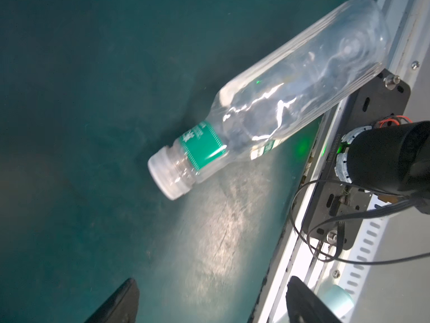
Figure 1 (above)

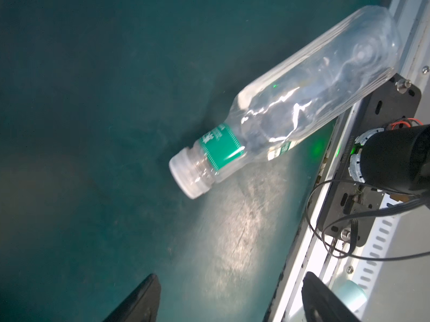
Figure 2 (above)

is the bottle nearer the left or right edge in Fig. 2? right
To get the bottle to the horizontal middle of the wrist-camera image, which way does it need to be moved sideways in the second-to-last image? left
